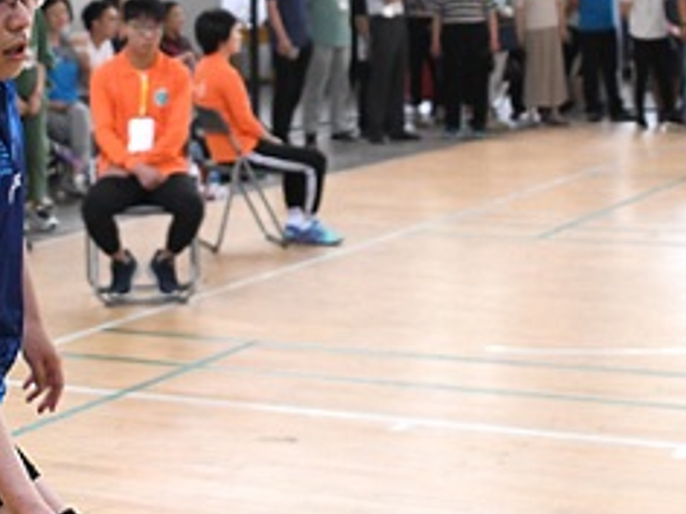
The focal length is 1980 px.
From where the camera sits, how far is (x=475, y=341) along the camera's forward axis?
825 cm

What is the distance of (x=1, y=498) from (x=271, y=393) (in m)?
4.36

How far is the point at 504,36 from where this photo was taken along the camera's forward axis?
1852cm

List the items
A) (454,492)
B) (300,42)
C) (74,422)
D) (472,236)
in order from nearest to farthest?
(454,492), (74,422), (472,236), (300,42)

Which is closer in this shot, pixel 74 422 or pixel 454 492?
pixel 454 492

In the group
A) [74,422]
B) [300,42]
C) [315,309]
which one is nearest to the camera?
[74,422]

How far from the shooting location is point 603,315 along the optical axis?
8737 mm

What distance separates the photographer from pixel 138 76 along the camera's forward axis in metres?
9.46

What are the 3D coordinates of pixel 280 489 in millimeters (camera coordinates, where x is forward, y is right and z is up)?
(6019, -189, -705)

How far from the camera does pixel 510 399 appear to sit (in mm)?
7123

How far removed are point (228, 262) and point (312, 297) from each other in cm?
128

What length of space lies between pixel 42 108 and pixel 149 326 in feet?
12.2

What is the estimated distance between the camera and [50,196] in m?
13.3

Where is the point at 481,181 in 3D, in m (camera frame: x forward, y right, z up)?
(14.07, 0.98, 0.54)

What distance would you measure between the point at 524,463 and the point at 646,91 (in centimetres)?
1408

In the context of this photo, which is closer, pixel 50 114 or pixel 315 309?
pixel 315 309

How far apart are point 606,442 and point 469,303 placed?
275 centimetres

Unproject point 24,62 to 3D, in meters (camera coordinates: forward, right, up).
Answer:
(3.24, -0.51, 0.31)

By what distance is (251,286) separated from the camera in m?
9.82

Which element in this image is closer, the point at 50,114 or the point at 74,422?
the point at 74,422

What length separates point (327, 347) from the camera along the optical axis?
27.0 feet

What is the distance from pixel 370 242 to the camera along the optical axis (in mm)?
11175

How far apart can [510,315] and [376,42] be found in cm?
866
